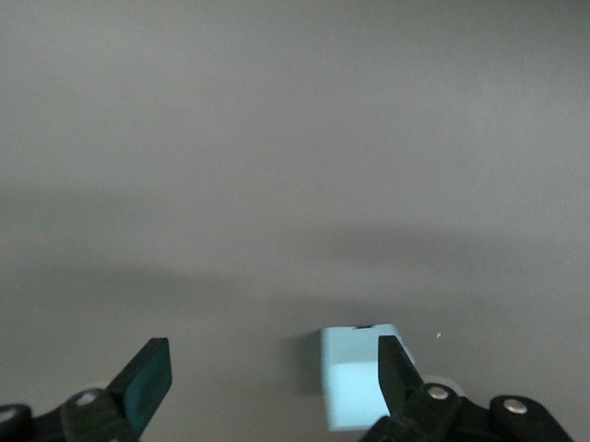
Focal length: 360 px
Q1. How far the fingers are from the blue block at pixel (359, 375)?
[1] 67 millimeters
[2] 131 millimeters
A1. [2]

